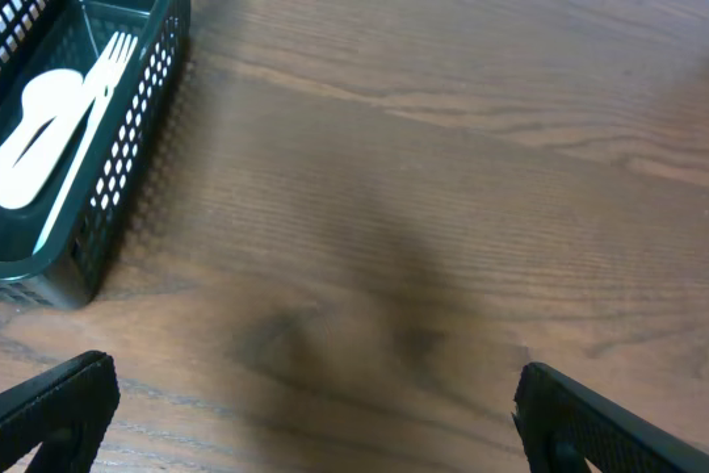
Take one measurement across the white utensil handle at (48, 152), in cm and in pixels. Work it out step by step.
Actual size: about 8.3 cm
Opposite edges: (3, 205), (86, 111)
Size in pixels = sqrt((86 - 3)^2 + (205 - 111)^2) = 125 px
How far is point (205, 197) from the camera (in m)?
0.287
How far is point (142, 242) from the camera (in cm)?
26.4
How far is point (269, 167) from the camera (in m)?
0.308
